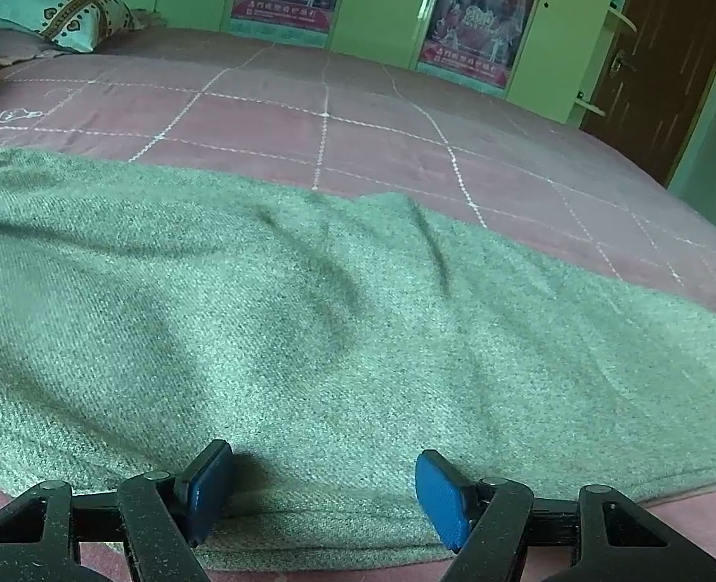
**If I'm looking through this camera, how far away is point (674, 78) (metres)? Number only.**
2.338

**I'd like the distance from the camera to point (637, 449). [metres] Number only.**
0.189

**Point (533, 367) closer than 0.1 meters to the lens?**
no

**Estimate how far from the lens point (304, 47) is. [metres] Number only.**
1.169

**how far point (533, 367) from point (637, 449)
[metres] Number only.**
0.066

**What's the camera's distance to point (362, 125) (metres)? Number only.**
0.553

**Find the distance between point (401, 238) and the camera. [metres] Number only.**
0.287

